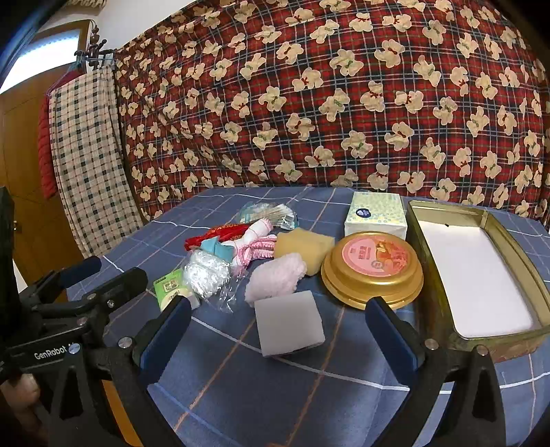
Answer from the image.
<question>What's the straight distance from the point at <443, 136> over to the point at <228, 81>?
[A] 103.1 cm
[B] 183.5 cm
[C] 57.9 cm
[D] 326.6 cm</question>
<answer>[C]</answer>
<question>am i right that the point at <443, 136> is further from camera than the point at <259, 104>
[A] Yes
[B] No</question>
<answer>[B]</answer>
<question>Depth estimate for the point at <366, 344>, please.
[A] 17.3 cm
[B] 8.8 cm</question>
<answer>[A]</answer>
<question>Tell me the distance between the camera and the point at <178, 170>.
[A] 43.4 cm
[B] 24.9 cm
[C] 75.8 cm</question>
<answer>[C]</answer>
<question>Estimate the camera's range to the point at <175, 176>.
[A] 77.7 cm
[B] 141.2 cm</question>
<answer>[A]</answer>
<question>what depth is the point at <228, 81> at
[A] 32.5 cm
[B] 45.9 cm</question>
<answer>[B]</answer>
<question>Please tell me the depth of the point at <406, 162> as seen from the camera.
[A] 68.0 cm
[B] 42.5 cm
[C] 108.7 cm</question>
<answer>[B]</answer>
